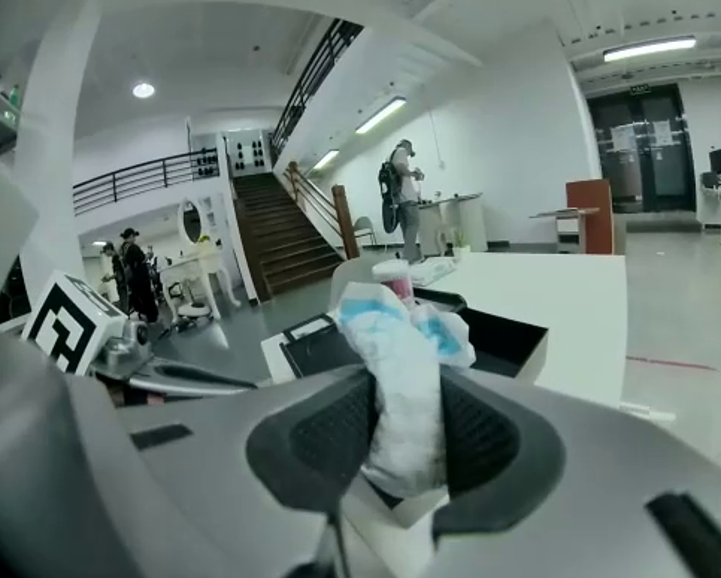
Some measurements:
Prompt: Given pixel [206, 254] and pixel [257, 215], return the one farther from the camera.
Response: pixel [257, 215]

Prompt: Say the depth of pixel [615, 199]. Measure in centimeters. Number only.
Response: 211

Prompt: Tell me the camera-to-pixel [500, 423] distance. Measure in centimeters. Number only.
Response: 6

